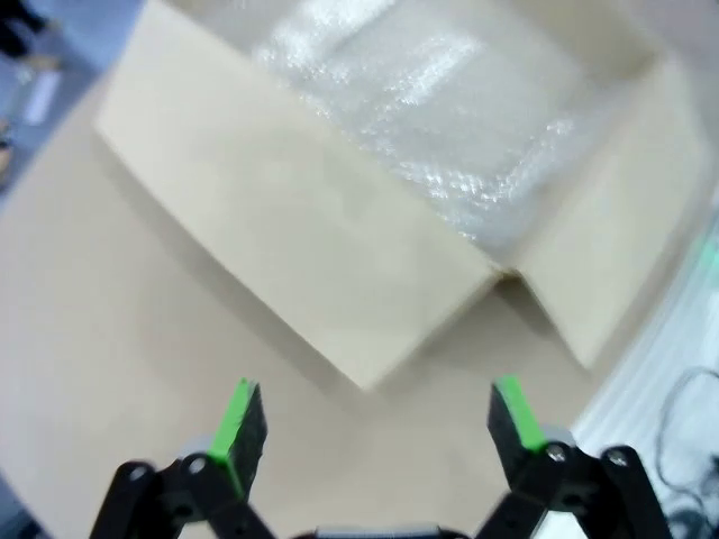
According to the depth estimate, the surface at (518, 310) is thirty-two centimetres from the camera.
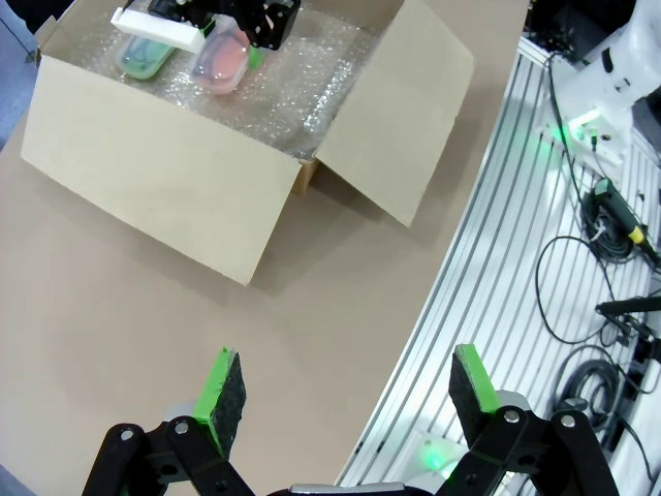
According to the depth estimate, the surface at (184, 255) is thirty-eight centimetres from the camera.
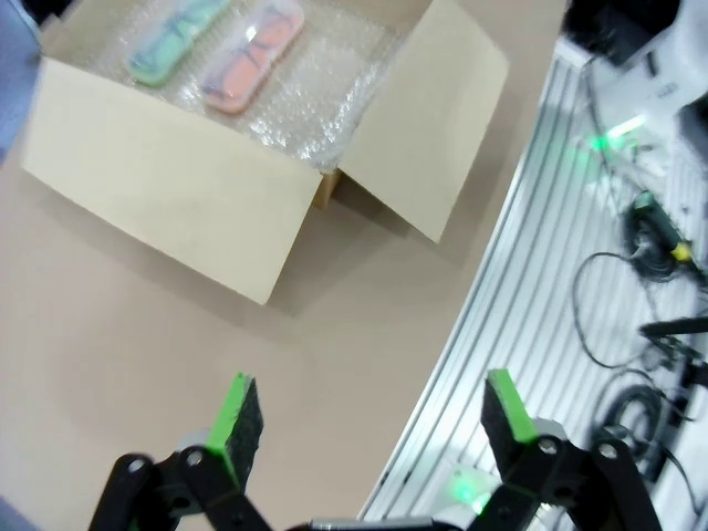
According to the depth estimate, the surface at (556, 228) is sixty-one centimetres from the camera.
